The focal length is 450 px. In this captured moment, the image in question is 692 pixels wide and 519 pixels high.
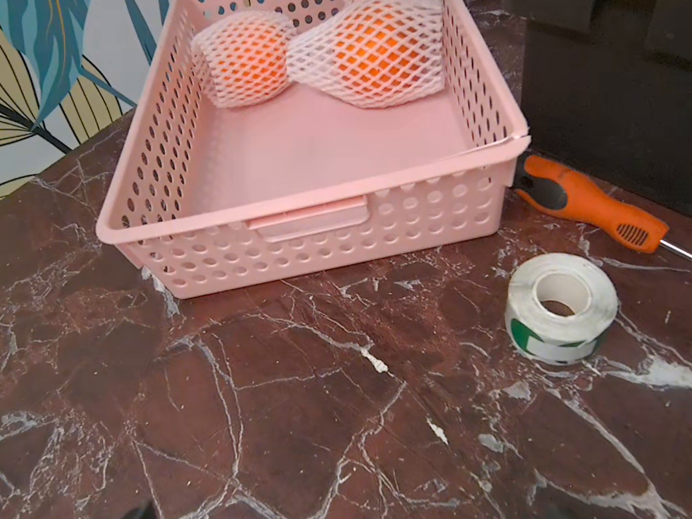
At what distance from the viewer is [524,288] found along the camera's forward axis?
251 millimetres

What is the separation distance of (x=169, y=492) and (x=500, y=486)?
0.18 m

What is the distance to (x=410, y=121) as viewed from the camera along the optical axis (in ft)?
1.30

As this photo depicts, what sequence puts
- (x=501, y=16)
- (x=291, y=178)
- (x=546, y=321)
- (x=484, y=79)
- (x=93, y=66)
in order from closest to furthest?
(x=546, y=321) → (x=484, y=79) → (x=291, y=178) → (x=501, y=16) → (x=93, y=66)

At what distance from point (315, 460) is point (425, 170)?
15.9 cm

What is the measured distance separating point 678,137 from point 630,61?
0.163 ft

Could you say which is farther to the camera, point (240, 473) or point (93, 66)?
point (93, 66)

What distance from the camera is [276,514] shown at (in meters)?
0.23

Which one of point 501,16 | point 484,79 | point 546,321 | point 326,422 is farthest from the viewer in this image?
point 501,16

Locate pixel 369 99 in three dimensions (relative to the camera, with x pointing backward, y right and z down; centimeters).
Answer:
(-39.8, 2.1, -13.1)

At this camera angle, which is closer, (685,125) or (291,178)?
(685,125)

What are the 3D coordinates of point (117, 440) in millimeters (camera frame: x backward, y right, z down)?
(-277, -143, 106)

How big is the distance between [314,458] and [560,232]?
0.21 meters

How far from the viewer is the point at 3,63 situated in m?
0.48

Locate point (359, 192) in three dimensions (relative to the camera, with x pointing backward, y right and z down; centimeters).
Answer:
(-24.3, 0.7, -3.3)

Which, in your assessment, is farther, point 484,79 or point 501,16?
point 501,16

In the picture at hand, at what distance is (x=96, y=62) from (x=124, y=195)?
338mm

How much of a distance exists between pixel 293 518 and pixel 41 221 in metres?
0.36

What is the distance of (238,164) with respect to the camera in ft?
1.35

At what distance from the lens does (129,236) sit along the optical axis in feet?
0.85

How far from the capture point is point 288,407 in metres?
0.27

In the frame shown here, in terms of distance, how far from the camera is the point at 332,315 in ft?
0.98

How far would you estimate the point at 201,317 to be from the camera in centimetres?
31.9
